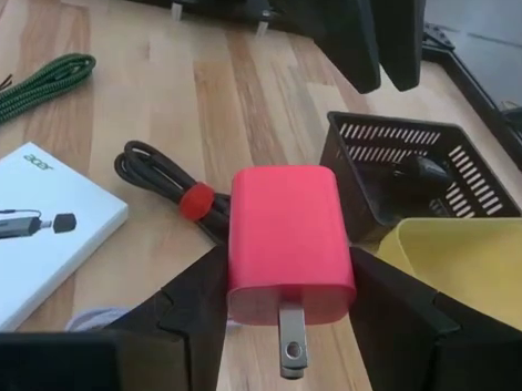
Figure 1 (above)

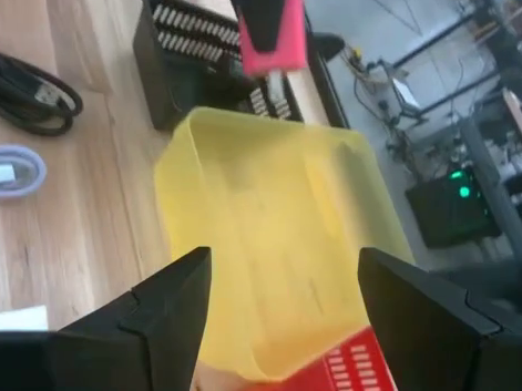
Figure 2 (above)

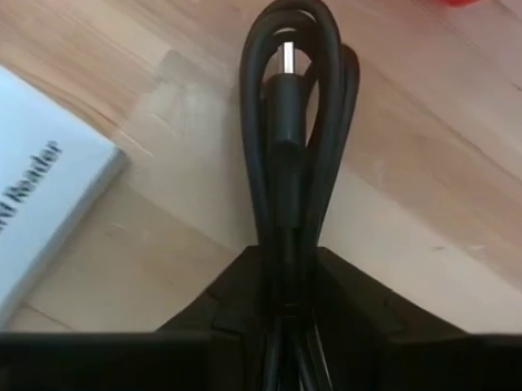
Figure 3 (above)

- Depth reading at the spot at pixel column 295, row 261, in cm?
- ~9.3 cm.
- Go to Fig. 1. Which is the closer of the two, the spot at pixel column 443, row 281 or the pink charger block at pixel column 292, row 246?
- The pink charger block at pixel column 292, row 246.
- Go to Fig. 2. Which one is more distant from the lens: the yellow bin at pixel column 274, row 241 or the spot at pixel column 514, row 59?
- The spot at pixel column 514, row 59.
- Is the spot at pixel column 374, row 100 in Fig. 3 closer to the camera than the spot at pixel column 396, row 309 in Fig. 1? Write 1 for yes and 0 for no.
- 0
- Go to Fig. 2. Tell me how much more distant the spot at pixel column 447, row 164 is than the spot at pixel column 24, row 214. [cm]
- ~267.1 cm.
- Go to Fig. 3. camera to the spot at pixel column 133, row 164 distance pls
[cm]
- ~10.9 cm.
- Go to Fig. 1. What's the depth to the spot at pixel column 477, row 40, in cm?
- ~330.0 cm.
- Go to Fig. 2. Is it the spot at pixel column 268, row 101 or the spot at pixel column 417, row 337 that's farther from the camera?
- The spot at pixel column 268, row 101.
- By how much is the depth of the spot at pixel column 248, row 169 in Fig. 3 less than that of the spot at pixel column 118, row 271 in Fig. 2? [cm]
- 14.1 cm.
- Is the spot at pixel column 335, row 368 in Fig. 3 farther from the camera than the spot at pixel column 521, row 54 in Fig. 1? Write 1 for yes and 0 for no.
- 0
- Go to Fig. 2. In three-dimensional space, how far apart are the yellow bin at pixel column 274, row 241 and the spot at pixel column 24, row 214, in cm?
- ~21.2 cm.
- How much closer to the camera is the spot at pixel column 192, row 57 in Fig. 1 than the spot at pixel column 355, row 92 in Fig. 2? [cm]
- 248.0 cm.
